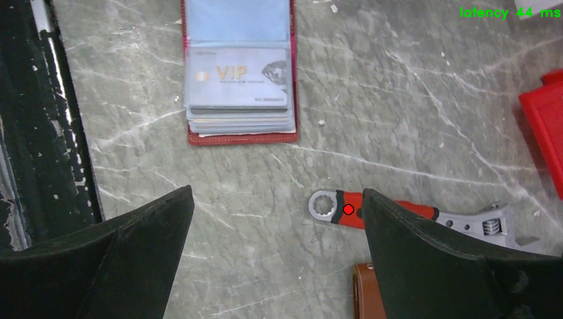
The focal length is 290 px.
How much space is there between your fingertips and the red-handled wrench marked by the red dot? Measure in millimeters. 152
